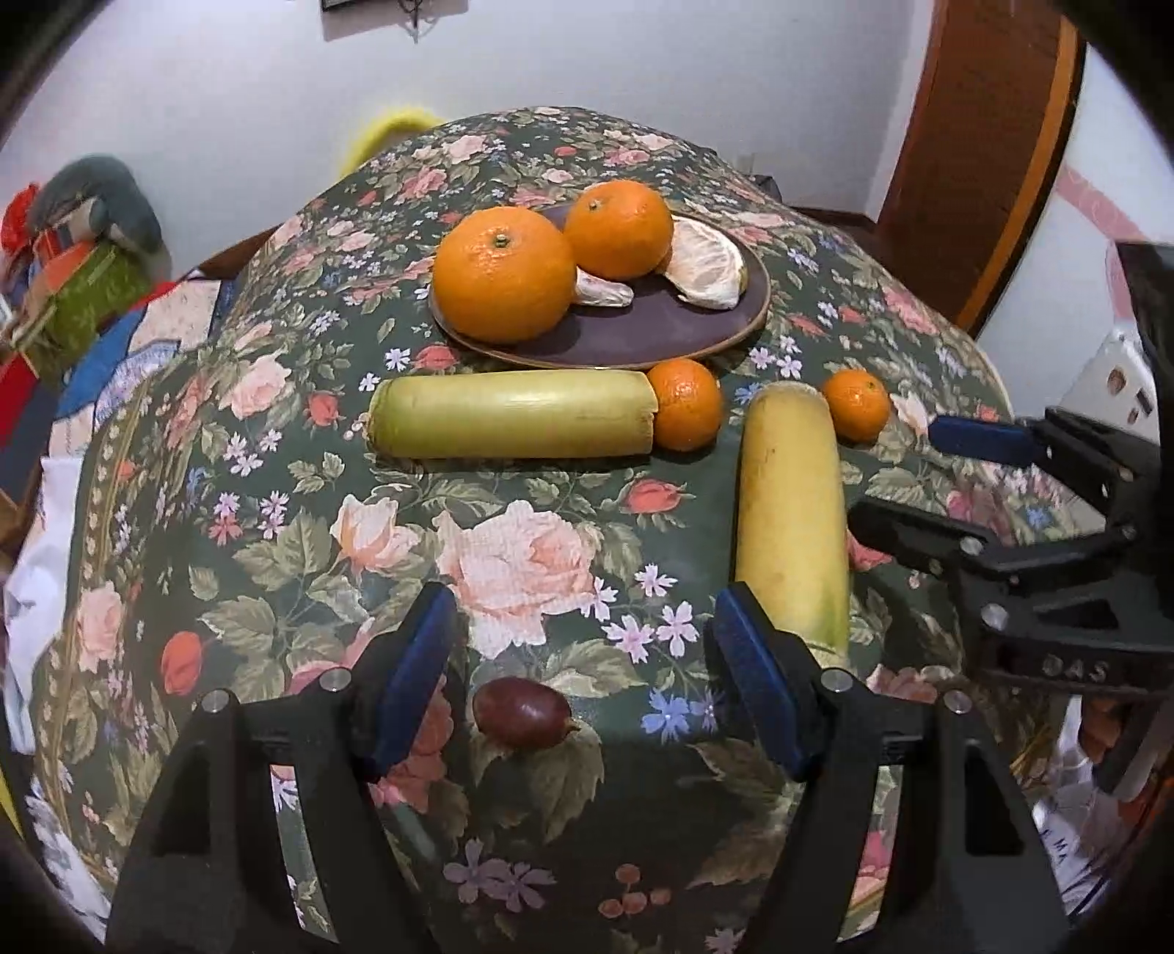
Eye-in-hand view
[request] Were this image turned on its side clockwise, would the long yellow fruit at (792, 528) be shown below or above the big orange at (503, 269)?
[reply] below
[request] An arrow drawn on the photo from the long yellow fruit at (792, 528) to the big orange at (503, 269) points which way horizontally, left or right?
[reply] left
